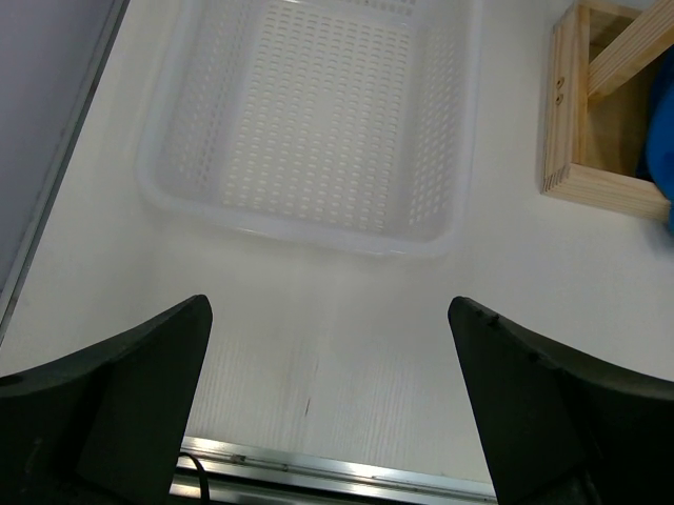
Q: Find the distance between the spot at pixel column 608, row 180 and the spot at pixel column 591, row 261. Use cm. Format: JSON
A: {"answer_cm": 9.0}
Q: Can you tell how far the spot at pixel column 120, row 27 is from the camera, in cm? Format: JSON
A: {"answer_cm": 45.4}
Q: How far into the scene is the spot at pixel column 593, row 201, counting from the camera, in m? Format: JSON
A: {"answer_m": 0.454}
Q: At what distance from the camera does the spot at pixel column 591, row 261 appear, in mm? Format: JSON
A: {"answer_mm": 450}
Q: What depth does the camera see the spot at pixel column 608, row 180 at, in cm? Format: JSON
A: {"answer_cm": 41.7}
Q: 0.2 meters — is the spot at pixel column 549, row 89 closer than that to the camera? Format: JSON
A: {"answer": false}
